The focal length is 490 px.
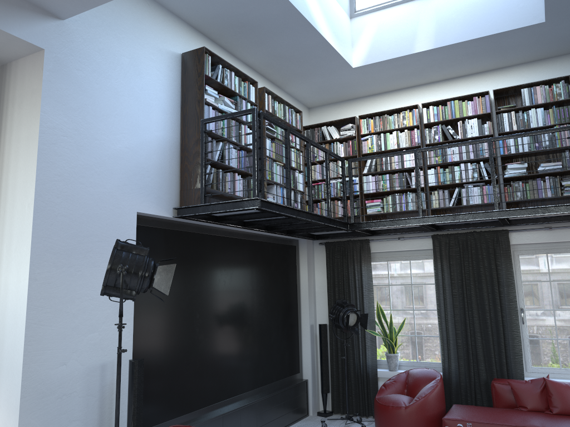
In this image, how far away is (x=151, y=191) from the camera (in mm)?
4475

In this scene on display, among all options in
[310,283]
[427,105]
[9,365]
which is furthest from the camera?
[310,283]

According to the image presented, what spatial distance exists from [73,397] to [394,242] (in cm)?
458

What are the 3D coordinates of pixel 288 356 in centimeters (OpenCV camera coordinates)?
(5, 218, 661)

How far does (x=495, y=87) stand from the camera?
6.54 m

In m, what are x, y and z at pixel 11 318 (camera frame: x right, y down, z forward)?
(-1.87, 0.85, 3.36)

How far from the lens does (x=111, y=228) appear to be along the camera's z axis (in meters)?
4.02

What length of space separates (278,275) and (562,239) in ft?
11.6

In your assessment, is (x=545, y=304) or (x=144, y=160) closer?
(x=144, y=160)

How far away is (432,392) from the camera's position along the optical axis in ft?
18.4

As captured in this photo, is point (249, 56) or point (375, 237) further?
point (375, 237)

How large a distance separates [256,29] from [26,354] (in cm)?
384

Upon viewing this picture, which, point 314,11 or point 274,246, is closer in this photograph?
point 314,11

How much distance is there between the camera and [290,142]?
6.56 m

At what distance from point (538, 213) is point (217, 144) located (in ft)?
11.4

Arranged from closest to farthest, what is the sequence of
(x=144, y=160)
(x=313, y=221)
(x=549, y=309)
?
(x=144, y=160) → (x=313, y=221) → (x=549, y=309)

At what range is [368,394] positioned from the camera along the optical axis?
664 centimetres

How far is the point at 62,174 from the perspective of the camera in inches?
144

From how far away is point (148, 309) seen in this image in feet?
14.6

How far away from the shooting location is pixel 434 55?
612cm

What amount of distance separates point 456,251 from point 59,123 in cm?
490

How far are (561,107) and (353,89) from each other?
2667 mm

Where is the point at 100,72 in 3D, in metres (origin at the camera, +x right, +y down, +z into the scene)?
(-1.53, -1.01, 4.10)
